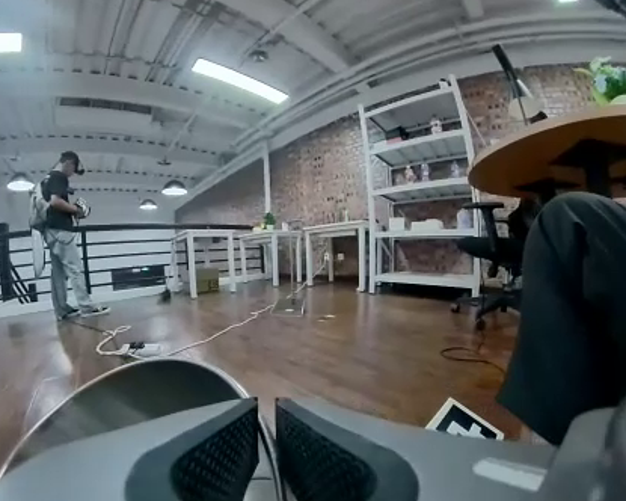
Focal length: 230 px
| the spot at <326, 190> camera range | 3.42 metres. |
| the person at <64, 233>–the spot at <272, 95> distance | 2.70 metres. |
